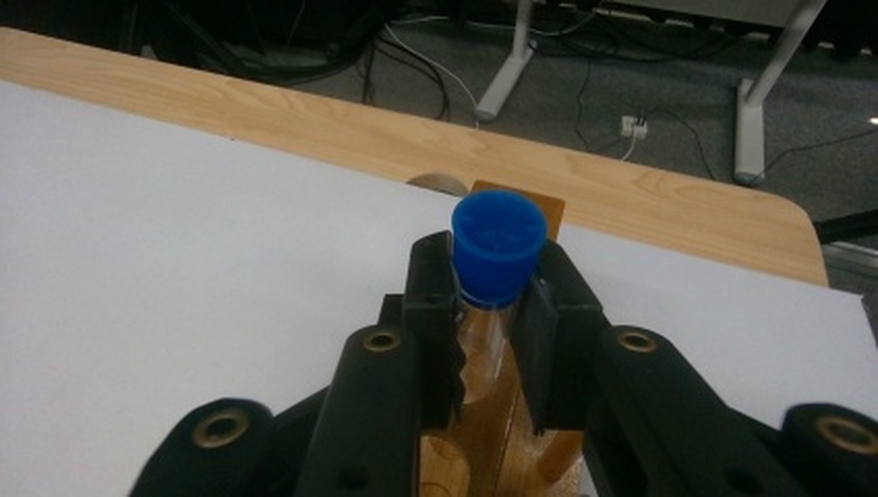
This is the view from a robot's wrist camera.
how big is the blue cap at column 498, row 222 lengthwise 2.2 cm.
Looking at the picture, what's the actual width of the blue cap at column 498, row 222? 1.5 cm.
